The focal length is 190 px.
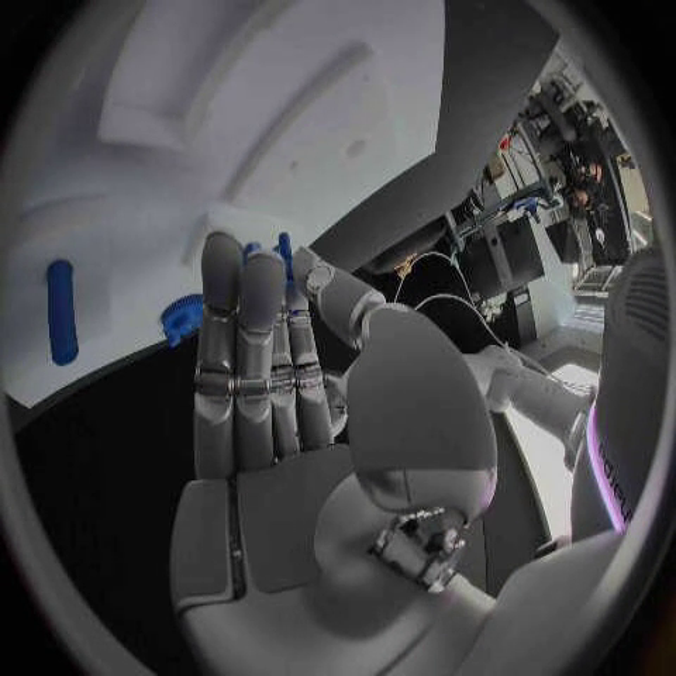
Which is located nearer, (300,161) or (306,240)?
(300,161)

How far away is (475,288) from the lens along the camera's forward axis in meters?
1.017

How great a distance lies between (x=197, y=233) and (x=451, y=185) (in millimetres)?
431

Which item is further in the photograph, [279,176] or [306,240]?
[306,240]

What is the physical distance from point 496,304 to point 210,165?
253.8 cm

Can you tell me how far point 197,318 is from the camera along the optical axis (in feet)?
0.634

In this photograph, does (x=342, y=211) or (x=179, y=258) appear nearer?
(x=179, y=258)

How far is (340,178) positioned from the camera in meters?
0.145

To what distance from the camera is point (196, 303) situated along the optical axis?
178 mm

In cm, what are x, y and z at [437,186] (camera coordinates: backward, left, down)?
(-27.6, -19.4, -22.3)

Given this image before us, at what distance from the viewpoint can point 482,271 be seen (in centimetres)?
93.3

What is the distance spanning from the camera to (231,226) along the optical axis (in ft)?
0.417

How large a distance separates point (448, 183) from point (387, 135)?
270mm

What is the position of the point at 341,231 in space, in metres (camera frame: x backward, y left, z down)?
(-0.284, -0.015, -0.135)

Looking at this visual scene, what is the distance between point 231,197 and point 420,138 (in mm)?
172

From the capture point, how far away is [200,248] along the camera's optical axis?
12.6 cm

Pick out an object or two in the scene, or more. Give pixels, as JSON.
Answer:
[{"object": "board", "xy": [128, 227]}, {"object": "blue peg", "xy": [61, 311]}]

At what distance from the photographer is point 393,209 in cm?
29.8
